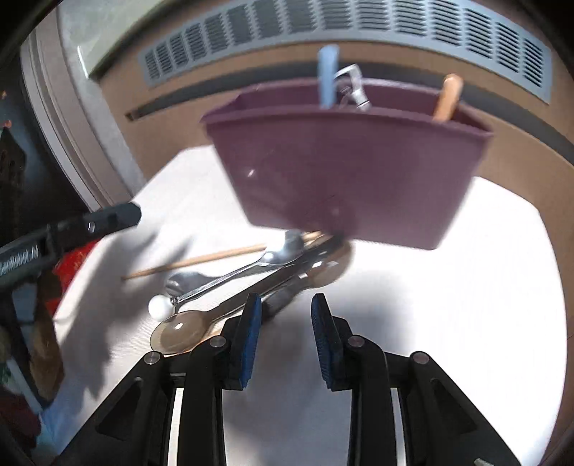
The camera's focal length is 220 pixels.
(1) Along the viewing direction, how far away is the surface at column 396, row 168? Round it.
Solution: 11 cm.
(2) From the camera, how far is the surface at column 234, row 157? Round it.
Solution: 14 cm.
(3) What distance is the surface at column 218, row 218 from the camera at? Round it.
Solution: 22 cm.
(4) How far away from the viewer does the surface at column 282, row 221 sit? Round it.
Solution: 18 cm.
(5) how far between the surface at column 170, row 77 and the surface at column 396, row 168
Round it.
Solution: 36 cm.
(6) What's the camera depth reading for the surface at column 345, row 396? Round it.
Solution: 10 cm.
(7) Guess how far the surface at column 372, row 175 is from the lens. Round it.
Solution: 12 cm.
